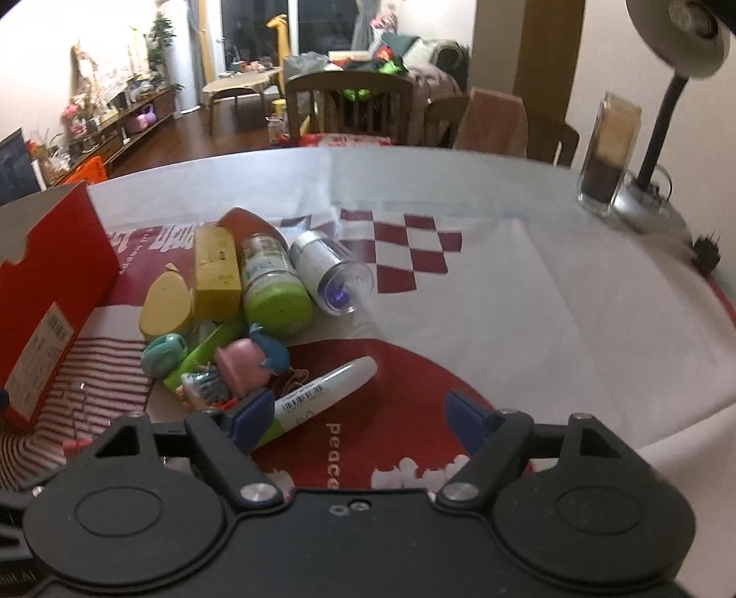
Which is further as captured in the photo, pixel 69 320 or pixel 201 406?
pixel 69 320

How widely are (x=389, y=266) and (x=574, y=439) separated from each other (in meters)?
0.226

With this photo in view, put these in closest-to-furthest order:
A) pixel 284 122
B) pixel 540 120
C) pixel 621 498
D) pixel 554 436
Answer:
pixel 621 498, pixel 554 436, pixel 540 120, pixel 284 122

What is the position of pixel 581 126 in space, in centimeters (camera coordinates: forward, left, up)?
(75.4, -65.7, 56.3)

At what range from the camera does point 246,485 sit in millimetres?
57

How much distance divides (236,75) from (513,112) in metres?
3.415

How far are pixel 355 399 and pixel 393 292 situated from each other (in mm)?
96

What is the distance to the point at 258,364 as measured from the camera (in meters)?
0.196

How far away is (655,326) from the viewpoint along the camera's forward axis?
0.248 metres

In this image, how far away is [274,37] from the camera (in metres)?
3.263

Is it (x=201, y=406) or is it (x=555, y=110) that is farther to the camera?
(x=555, y=110)

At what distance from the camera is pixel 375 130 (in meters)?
1.549

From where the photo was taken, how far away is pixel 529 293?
0.896 ft

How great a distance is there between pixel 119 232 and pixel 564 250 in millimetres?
522

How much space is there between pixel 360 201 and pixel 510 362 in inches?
9.54

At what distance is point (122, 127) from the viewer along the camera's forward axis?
7.864 feet

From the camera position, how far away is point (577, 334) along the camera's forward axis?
0.797ft

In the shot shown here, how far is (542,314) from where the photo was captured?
0.257 meters

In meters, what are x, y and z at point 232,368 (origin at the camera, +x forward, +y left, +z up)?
(0.190, 0.076, -0.032)

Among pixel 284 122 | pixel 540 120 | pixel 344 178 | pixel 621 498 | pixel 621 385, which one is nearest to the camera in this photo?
pixel 621 498

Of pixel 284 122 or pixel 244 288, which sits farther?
pixel 284 122

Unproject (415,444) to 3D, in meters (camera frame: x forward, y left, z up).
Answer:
(0.185, -0.031, -0.074)

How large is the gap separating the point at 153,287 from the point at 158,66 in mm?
4554
